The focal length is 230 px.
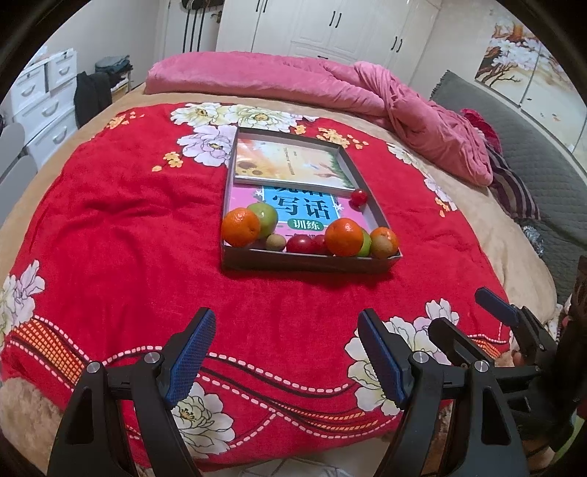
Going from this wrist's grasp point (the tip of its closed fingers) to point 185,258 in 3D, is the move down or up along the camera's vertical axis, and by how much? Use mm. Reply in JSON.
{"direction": "up", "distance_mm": 27}

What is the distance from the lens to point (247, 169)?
337 millimetres

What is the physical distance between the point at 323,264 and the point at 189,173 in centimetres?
23.8

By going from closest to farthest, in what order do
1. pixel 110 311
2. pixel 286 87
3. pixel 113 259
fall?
1. pixel 110 311
2. pixel 113 259
3. pixel 286 87

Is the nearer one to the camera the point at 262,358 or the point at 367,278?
the point at 262,358

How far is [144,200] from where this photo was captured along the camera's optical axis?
0.264 meters

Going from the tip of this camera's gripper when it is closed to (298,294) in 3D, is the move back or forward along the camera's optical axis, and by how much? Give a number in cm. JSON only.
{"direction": "forward", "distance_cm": 11.3}

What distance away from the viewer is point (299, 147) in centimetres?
43.2

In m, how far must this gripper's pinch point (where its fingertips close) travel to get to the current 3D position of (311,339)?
0.105

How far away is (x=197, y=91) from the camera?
23.04 inches

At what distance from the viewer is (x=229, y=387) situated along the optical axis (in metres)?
0.170

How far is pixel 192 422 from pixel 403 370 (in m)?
0.187

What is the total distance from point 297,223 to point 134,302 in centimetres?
22.4

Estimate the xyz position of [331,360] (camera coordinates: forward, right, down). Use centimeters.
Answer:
(20.8, 4.3, 11.1)

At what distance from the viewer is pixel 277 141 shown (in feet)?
1.388

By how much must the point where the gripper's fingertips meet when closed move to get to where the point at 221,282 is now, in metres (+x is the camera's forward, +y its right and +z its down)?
(0.096, -0.070, -0.002)

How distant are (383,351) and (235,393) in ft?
0.488

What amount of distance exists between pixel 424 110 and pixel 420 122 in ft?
0.165

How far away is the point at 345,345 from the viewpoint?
22.0 cm

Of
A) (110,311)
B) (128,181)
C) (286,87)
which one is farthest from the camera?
(286,87)

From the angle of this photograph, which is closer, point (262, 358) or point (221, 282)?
point (262, 358)

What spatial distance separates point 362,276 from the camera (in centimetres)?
28.2

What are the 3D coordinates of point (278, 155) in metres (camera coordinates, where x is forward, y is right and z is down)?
(0.393, -0.020, -0.178)

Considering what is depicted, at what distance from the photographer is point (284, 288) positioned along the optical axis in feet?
0.797

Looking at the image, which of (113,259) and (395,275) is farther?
(395,275)

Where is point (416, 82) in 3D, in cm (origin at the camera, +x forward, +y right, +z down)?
(197.4, 165.6, -220.1)

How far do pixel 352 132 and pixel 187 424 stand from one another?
68.8cm
